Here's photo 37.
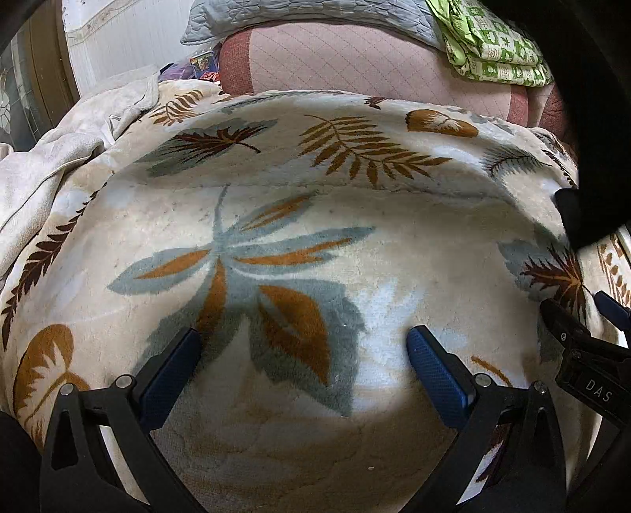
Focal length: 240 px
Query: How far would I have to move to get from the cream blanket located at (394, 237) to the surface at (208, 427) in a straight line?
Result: 14.4 cm.
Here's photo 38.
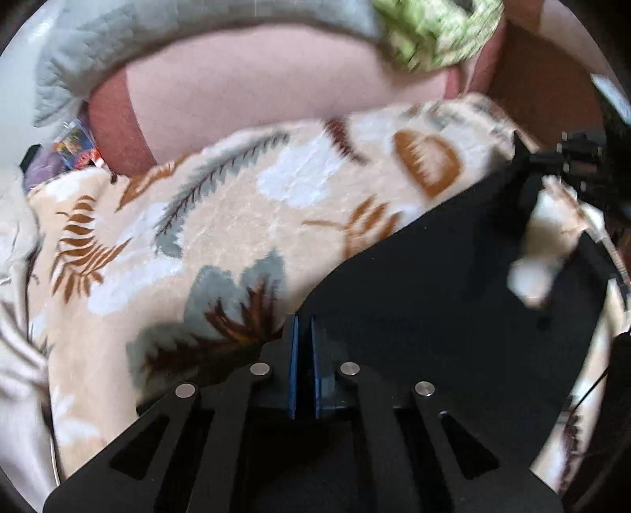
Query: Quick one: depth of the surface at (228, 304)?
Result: 17.1 cm.
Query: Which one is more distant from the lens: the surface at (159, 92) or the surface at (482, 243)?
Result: The surface at (159, 92).
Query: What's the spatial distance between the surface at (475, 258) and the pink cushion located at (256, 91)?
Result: 35.4 cm.
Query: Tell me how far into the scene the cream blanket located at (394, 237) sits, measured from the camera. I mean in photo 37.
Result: 14.4 cm.
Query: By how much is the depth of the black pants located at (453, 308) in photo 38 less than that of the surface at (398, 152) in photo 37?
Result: 7.2 cm.
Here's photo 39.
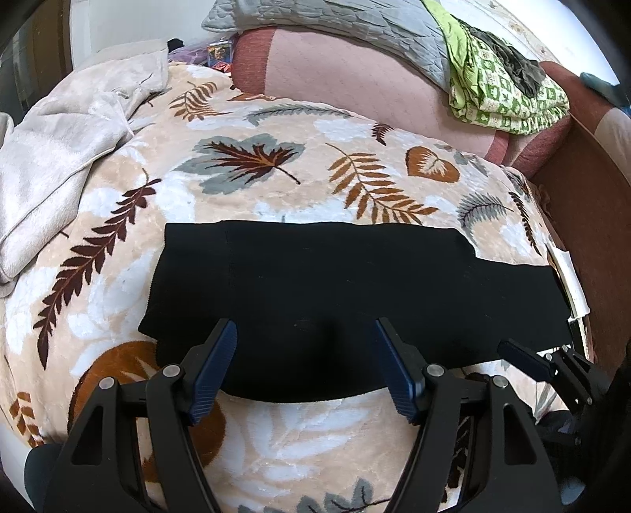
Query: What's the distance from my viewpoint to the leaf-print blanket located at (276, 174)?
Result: 27.9 cm.
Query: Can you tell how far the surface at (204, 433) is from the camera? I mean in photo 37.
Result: 7.6 cm.
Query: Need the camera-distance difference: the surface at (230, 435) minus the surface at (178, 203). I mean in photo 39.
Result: -8.3 cm.
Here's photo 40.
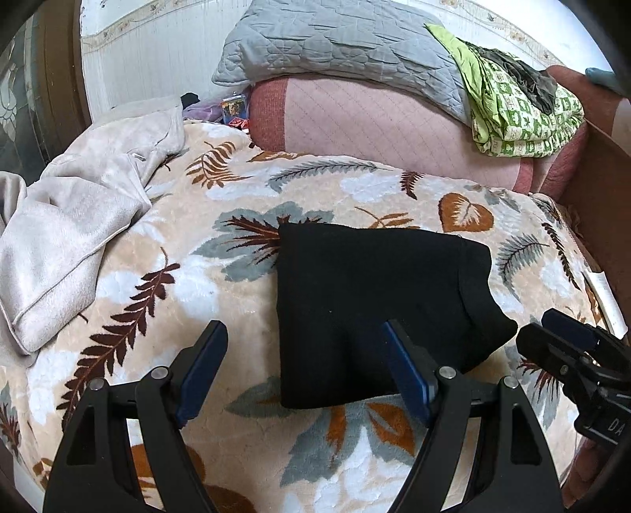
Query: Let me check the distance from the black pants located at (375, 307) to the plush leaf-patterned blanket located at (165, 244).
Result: 24.3 cm.
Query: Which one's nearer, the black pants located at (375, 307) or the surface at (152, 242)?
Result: The black pants located at (375, 307).
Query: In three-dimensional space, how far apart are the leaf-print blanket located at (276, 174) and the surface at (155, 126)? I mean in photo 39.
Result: 20.9 cm.
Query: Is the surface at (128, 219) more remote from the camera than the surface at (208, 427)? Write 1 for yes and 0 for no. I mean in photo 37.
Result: 1
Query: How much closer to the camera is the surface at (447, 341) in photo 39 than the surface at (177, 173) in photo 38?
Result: 8.7 cm.
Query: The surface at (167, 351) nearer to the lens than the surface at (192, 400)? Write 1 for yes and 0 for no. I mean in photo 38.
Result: 0
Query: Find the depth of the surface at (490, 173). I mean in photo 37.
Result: 19.4 cm.
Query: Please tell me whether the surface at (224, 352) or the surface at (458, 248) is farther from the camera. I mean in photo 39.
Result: The surface at (458, 248).
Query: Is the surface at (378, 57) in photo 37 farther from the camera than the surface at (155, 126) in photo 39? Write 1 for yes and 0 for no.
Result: 1
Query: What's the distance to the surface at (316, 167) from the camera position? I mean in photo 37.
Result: 19.7 cm.
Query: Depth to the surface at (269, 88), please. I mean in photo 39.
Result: 45.7 cm.
